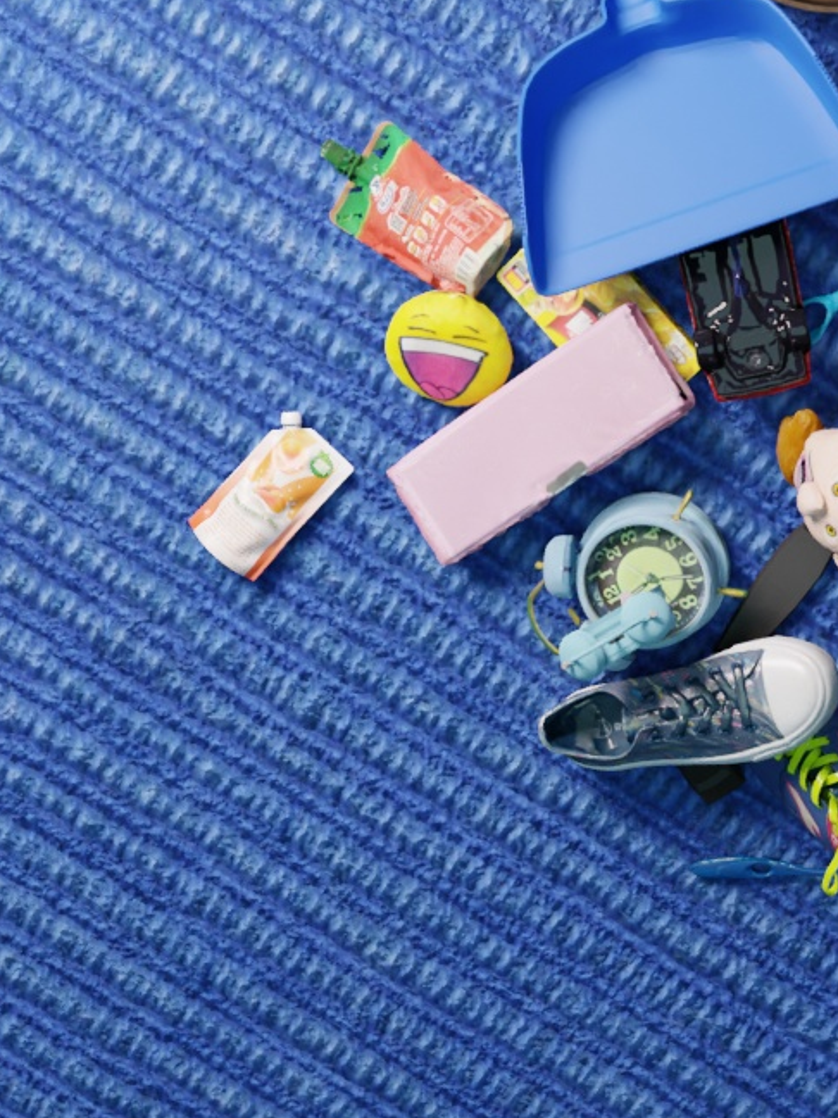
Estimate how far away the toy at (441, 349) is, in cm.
116.5
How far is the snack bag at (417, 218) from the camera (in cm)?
115.6
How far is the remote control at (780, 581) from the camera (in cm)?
120.1
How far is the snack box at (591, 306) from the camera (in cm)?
116.1
